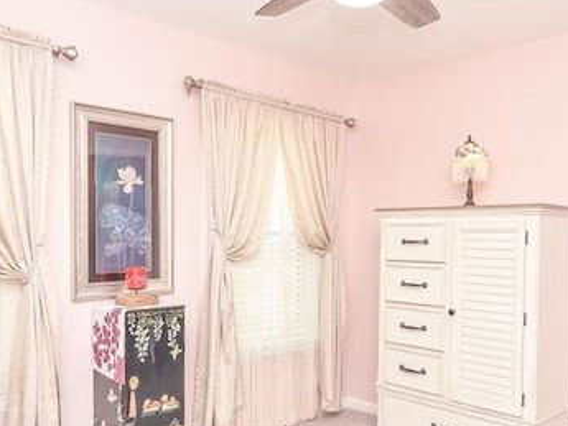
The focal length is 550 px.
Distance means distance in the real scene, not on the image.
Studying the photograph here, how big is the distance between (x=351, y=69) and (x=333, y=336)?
1.90 m

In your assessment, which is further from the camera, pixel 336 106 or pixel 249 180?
pixel 336 106

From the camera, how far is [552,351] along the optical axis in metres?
2.80

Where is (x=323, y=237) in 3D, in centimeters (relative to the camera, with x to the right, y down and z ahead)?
(28, 18, 384)

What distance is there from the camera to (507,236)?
2.78 m

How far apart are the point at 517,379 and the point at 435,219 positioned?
0.96 m

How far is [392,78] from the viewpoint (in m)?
4.03

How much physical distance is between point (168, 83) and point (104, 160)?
61cm

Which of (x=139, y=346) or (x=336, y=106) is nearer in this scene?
(x=139, y=346)

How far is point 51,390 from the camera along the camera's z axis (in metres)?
2.54

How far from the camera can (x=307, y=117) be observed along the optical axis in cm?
383

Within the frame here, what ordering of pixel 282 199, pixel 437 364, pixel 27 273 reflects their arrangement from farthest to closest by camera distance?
pixel 282 199 → pixel 437 364 → pixel 27 273

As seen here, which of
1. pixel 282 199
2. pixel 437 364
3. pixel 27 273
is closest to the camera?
pixel 27 273

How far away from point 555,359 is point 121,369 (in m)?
2.23

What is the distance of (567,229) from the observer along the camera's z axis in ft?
9.65

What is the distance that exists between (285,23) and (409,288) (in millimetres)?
1660

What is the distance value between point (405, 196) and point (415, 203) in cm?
10

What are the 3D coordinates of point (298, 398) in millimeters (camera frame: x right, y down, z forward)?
(106, 1292, 3740)

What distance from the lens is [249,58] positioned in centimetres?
361

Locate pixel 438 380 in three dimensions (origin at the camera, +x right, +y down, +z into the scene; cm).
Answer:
(88, 95, 303)

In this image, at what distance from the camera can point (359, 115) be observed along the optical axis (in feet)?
13.8

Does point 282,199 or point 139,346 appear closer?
point 139,346

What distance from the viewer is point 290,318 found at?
3.70 metres
